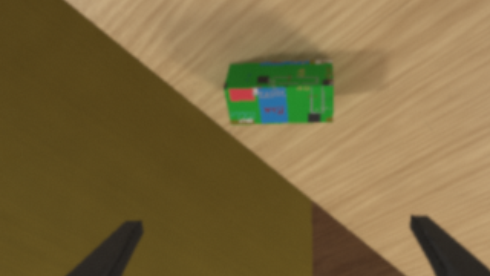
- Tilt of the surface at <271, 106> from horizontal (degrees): 0
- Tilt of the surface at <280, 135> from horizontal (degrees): 0
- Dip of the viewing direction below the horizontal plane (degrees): 49
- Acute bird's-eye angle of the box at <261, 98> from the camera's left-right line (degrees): 7
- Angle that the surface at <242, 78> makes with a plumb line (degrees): 0
